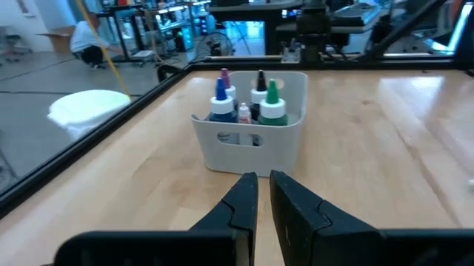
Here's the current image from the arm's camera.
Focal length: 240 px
I'm aiming for the light grey plastic tray @ (232, 158): left or right from here? -> left
how far is the light grey plastic tray @ (232, 158) in front of gripper along the direction its pointing
Roughly is fine. -> 7 inches
